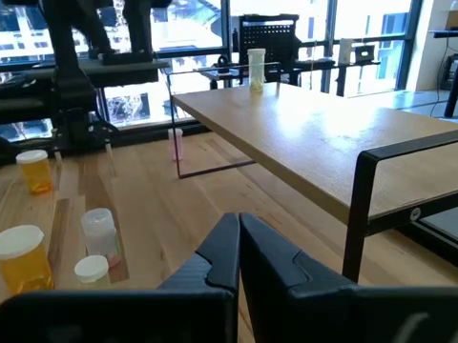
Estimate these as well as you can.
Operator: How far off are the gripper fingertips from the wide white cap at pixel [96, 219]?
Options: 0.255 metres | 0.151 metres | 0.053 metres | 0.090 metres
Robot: 0.255 metres
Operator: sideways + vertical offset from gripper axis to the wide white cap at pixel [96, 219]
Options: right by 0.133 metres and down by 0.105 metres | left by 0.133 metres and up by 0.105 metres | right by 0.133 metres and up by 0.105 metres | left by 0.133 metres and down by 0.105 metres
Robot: left by 0.133 metres and down by 0.105 metres
